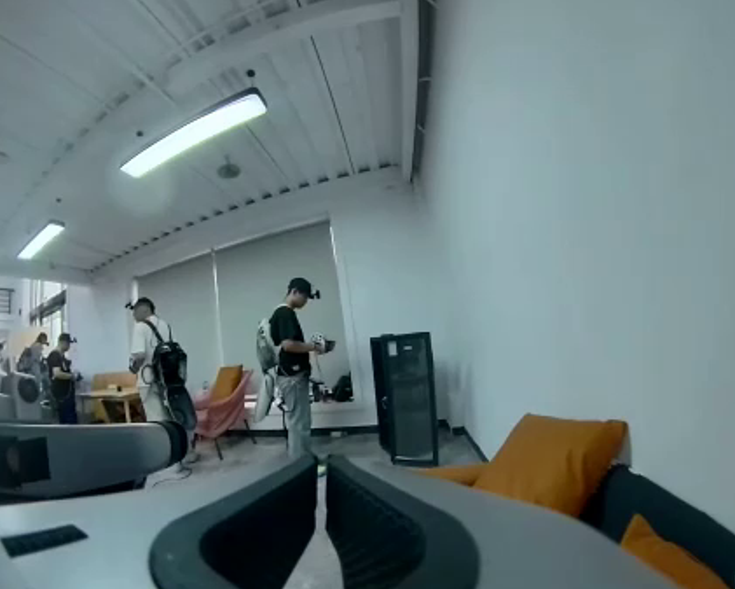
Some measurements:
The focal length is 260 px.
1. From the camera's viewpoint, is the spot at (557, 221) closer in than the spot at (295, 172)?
yes
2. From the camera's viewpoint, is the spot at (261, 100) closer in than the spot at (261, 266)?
yes
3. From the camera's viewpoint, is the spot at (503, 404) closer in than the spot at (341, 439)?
yes
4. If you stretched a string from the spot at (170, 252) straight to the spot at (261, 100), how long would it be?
298 cm
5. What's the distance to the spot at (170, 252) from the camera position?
325 cm
